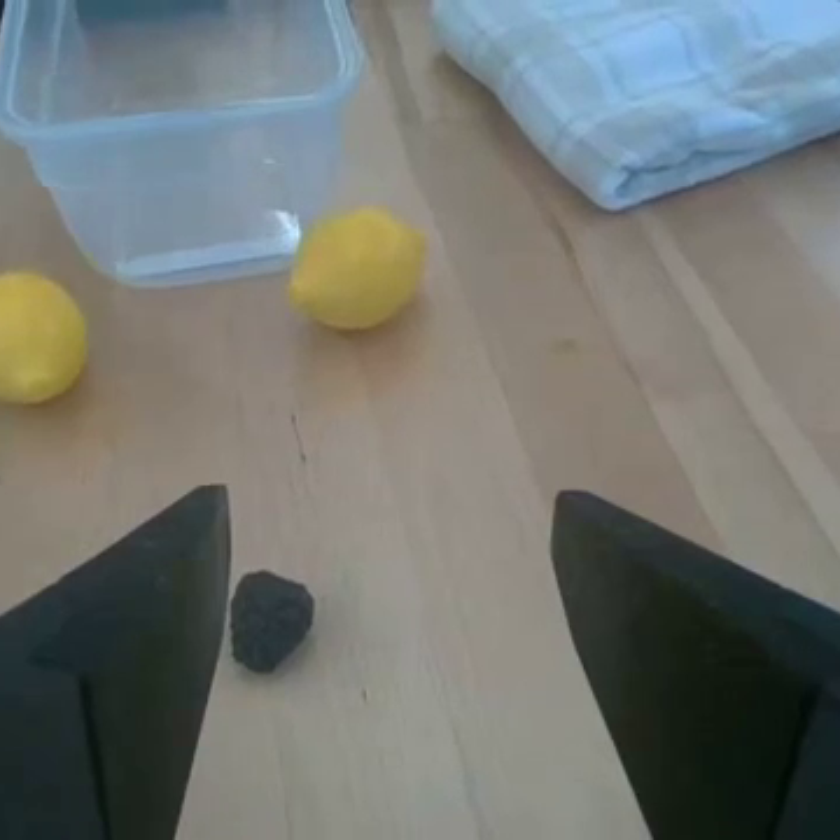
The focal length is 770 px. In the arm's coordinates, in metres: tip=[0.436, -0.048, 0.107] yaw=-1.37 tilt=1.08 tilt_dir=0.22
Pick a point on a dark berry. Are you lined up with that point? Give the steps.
Dark berry: pixel (269, 624)
Going straight down, the gripper lands at: (386, 785)
Offset right in the image: about -0.031 m
Offset up in the image: about 0.039 m
Image right, in the arm's axes = (cos(yaw), sin(yaw)) = (cos(-1.37), sin(-1.37)) = (0.199, -0.980)
Image up, in the arm's axes = (-sin(yaw), cos(yaw)) = (0.980, 0.199)
Move = offset right * image right + offset up * image up = -0.031 * (0.199, -0.980) + 0.039 * (0.980, 0.199) = (0.032, 0.038) m
Goal = tip + move = (0.436, -0.048) + (0.032, 0.038) = (0.468, -0.010) m
Length of the move = sqrt(0.032^2 + 0.038^2) = 0.050 m
Lined up (within 0.02 m)? 0.050 >= 0.02, so no
